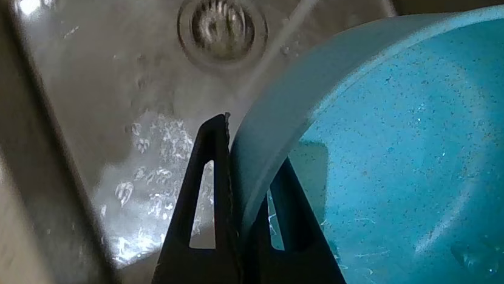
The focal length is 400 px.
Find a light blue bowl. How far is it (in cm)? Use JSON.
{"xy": [420, 117], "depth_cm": 14.4}
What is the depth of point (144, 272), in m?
0.448
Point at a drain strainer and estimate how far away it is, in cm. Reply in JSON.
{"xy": [220, 25], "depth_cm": 49.7}
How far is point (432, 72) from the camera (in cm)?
13.2
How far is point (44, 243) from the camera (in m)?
0.241
